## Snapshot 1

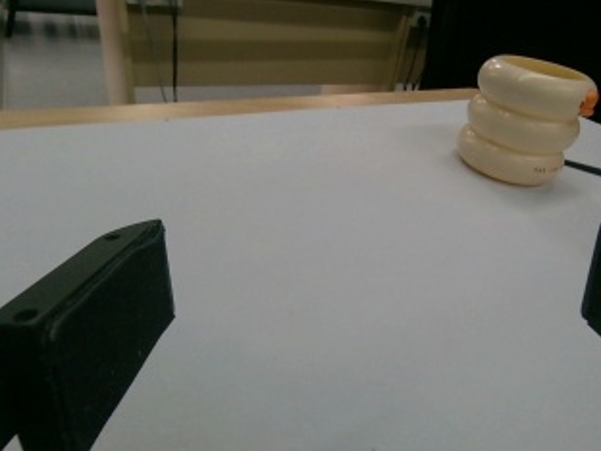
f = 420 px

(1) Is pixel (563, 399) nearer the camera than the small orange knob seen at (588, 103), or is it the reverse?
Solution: Pixel (563, 399)
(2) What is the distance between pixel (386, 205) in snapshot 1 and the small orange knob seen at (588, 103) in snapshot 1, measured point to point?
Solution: 0.193 metres
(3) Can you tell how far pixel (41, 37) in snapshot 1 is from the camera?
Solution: 2.920 metres
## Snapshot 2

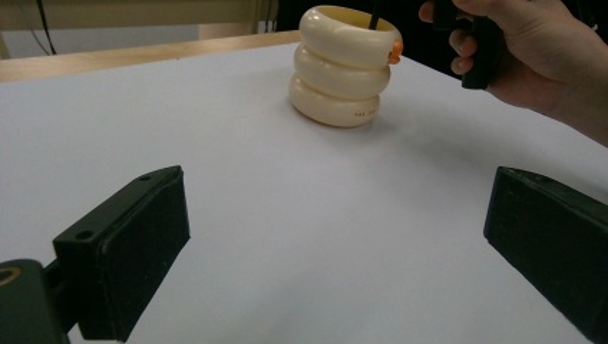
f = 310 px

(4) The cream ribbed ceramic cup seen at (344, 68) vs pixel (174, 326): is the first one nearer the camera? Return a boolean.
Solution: False
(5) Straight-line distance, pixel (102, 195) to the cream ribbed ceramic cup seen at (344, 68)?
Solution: 0.221 metres
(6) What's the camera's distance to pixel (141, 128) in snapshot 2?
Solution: 0.265 metres
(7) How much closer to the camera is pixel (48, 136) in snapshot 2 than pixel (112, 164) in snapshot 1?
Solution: 0.091 metres
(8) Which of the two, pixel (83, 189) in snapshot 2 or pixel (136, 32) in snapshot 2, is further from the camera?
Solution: Pixel (136, 32) in snapshot 2
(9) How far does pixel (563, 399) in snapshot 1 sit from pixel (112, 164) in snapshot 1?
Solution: 0.326 metres
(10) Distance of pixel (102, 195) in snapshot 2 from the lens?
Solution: 0.202 metres
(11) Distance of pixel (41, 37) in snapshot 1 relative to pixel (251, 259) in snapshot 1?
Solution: 3.406 metres
